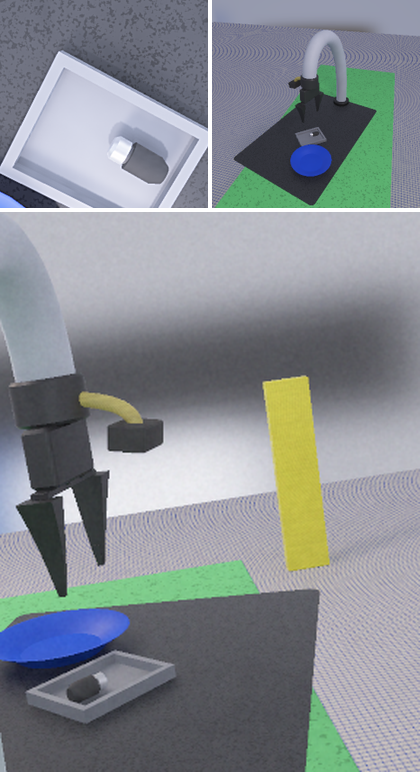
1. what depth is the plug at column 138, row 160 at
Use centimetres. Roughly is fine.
23
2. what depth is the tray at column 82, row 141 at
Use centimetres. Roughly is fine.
25
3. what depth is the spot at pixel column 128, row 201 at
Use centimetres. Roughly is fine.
26
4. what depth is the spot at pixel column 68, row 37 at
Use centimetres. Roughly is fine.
24
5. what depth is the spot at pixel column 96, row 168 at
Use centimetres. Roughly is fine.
25
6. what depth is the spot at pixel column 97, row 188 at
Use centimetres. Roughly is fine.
26
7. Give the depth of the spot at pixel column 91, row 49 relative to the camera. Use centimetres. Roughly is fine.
24
